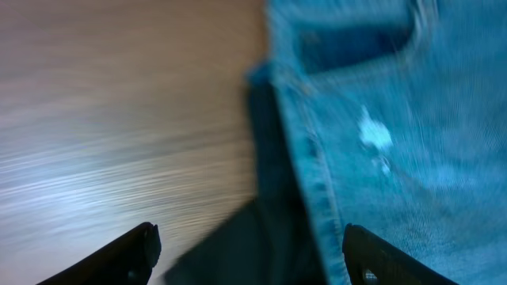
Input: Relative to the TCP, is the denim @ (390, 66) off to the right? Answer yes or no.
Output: Yes
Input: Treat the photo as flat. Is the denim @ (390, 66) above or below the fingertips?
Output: In the photo, the denim @ (390, 66) is above the fingertips.
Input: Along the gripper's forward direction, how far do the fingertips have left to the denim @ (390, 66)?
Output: 106 mm ahead.
